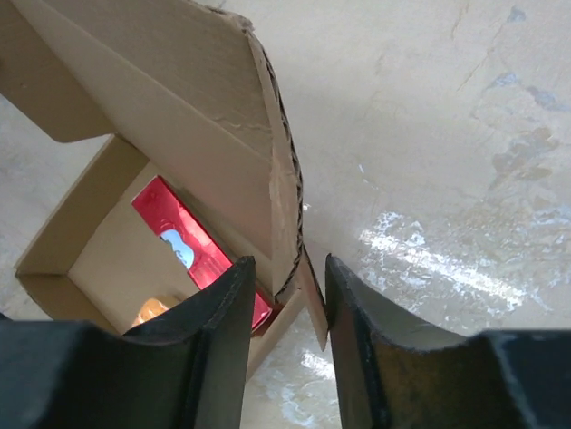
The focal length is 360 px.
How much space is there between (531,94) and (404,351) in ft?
1.24

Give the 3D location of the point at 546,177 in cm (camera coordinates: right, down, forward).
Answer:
(23.3, -3.3, 31.0)

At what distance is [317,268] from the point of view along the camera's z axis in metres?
0.35

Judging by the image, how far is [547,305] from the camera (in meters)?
0.29

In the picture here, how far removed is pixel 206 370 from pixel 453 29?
1.351 feet

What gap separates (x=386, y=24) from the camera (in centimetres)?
38.3

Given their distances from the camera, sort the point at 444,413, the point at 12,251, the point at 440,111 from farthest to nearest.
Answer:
the point at 12,251
the point at 440,111
the point at 444,413

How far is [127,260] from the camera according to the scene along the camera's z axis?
1.356ft

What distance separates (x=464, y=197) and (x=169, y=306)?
0.31 m

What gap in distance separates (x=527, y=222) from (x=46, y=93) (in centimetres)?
43.2

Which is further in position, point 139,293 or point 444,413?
point 139,293

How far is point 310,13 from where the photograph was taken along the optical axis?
1.352 feet

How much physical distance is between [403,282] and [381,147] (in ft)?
0.44

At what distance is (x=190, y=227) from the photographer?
1.114ft

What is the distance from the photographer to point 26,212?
0.47 m

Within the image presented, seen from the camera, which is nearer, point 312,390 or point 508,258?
point 508,258

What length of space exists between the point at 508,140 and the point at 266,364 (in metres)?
0.31

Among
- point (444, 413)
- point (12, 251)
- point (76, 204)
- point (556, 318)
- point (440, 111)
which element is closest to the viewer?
point (444, 413)

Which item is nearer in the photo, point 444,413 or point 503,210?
point 444,413

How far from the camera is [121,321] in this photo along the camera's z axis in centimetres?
40.0

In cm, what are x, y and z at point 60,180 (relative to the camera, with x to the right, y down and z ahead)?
(-29.4, -4.5, 46.6)

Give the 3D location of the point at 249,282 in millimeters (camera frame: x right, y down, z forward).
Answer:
(-13, 25, 129)

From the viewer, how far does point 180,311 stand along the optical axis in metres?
0.09
